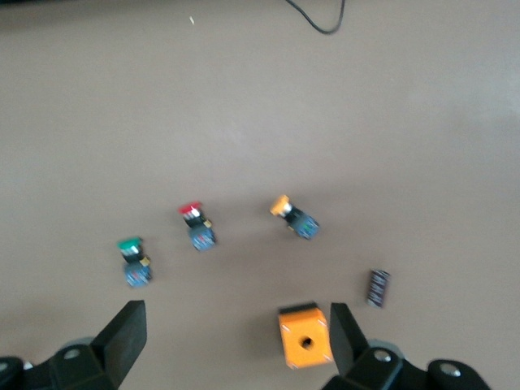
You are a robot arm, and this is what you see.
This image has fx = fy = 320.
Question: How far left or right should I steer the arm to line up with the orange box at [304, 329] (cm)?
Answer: About 8.4 cm right.

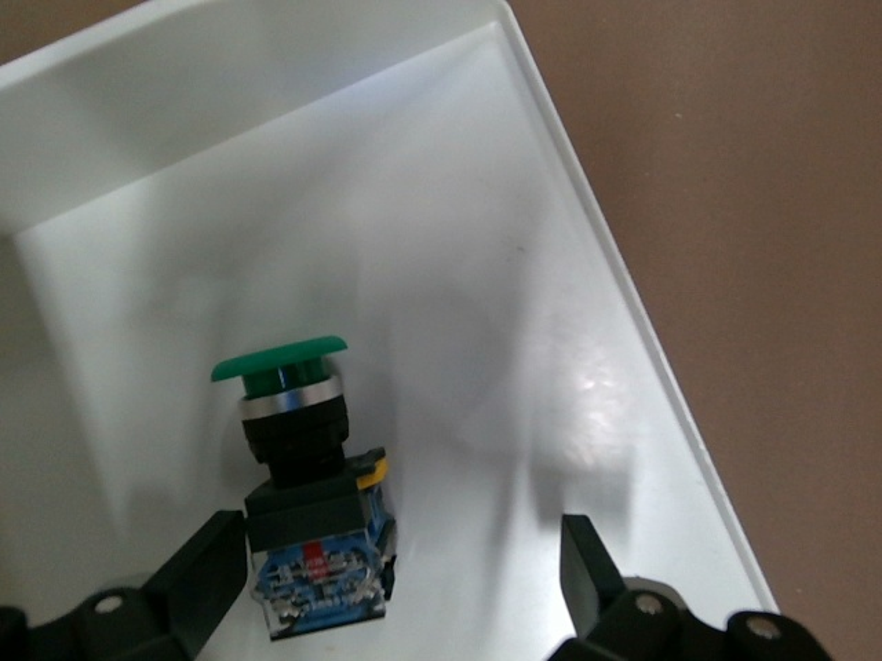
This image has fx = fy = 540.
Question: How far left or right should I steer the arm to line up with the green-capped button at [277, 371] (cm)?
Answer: About 3.7 cm left.

